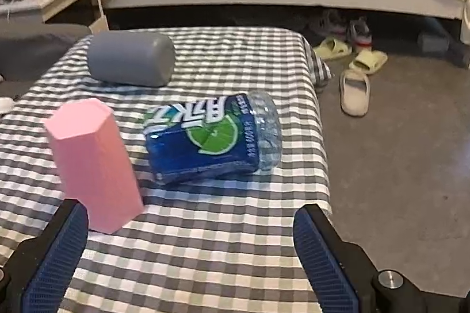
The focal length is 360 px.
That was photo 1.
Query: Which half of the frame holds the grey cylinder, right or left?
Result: left
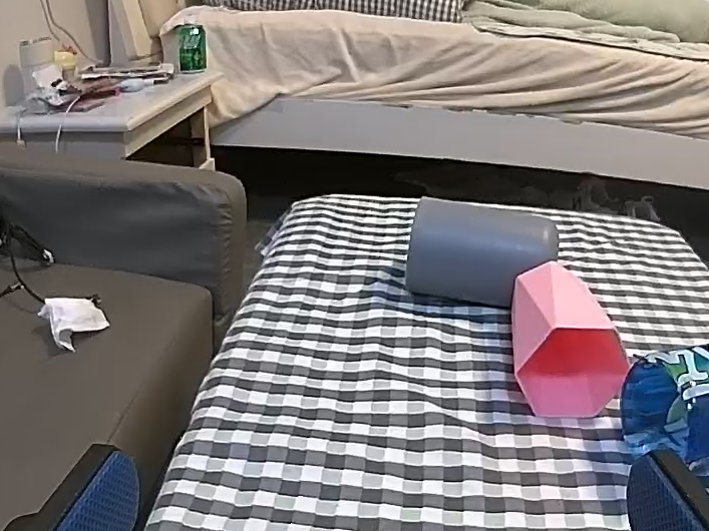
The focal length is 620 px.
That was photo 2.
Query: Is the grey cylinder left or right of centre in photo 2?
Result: right
